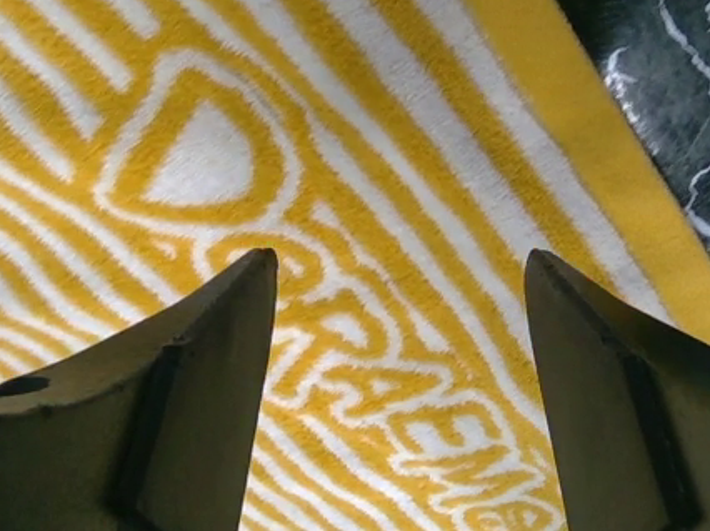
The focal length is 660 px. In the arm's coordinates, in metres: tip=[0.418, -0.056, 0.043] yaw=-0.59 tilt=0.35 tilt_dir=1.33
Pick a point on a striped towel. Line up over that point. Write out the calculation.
Striped towel: pixel (275, 32)
Spot straight below the gripper: (413, 198)
Error right in the picture ≈ -0.032 m
Error up in the picture ≈ 0.046 m
Picture right, in the arm's axes = (cos(yaw), sin(yaw)) = (cos(-0.59), sin(-0.59)) = (0.831, -0.556)
Picture up, in the arm's axes = (-sin(yaw), cos(yaw)) = (0.556, 0.831)
Move = error right × picture right + error up × picture up = -0.032 × (0.831, -0.556) + 0.046 × (0.556, 0.831) = (-0.001, 0.056) m
Goal = tip + move = (0.418, -0.056) + (-0.001, 0.056) = (0.417, 0.000) m
Length of the move = √((-0.001)² + 0.056²) = 0.056 m
Lined up already (within 0.02 m)? 0.056 ≥ 0.02, so no
